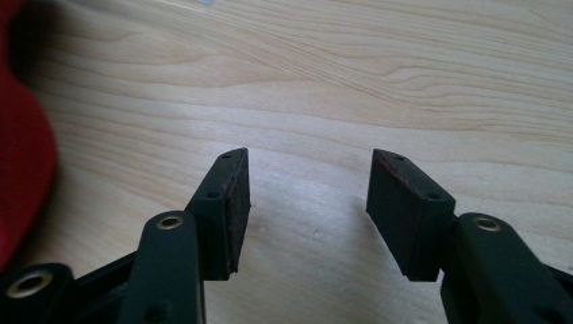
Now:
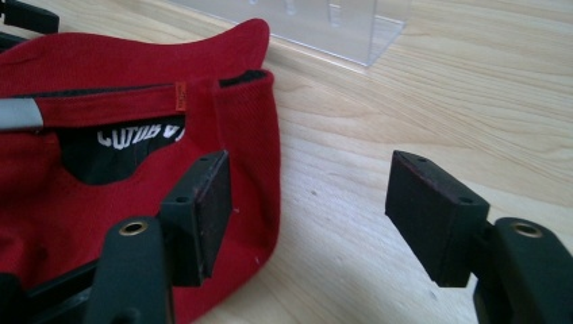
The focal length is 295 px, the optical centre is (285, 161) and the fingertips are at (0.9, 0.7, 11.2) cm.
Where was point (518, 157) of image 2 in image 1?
[359, 83]
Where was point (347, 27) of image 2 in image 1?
out of view
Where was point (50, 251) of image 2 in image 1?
out of view
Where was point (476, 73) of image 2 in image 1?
[324, 0]
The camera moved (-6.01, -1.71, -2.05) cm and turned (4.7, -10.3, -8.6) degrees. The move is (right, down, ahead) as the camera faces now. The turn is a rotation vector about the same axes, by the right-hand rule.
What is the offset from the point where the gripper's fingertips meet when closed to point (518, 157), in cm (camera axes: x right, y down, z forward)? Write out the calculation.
Match in image 1: (359, 83)
Lens distortion: small
With the camera's turn undone = (359, 83) rotated by (-4.7, 10.3, 8.6) degrees = (427, 121)
Parallax in x = 427 - 518 = -91 px
Pixels from centre = 427 - 285 = 142 px
Depth = (focal length × move right - pixels from centre × move ahead) / parallax = (295 × (-6.01) - 142 × (-2.05)) / (-91) = (-1772.95 - (-291.1)) / (-91) = -1481.85 / (-91) = 16.3 cm
Right of the camera = (x - centre x) × depth / focal length = (518 - 285) × 16.3 / 295 = 12.9 cm
Down from the camera = (y - centre y) × depth / focal length = (157 - 161) × 16.3 / 295 = -0.2 cm
Offset = (right, down, depth) - fingertips = (12.9, -0.2, 16.3) - (0.9, 0.7, 11.2) = (12.0, -0.9, 5.1) cm
Between the fingers? no
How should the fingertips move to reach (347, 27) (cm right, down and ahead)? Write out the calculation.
Match in image 1: out of view, so can't triangulate
Estimated depth ≈ 19.9 cm
Right of the camera = (x - centre x) × depth / focal length = (347 - 285) × 19.9 / 295 = 4.2 cm
Down from the camera = (y - centre y) × depth / focal length = (27 - 161) × 19.9 / 295 = -9.0 cm
Offset = (right, down, depth) - fingertips = (4.2, -9.0, 19.9) - (0.9, 0.7, 11.2) = (3.3, -9.7, 8.7) cm
Between the fingers? no
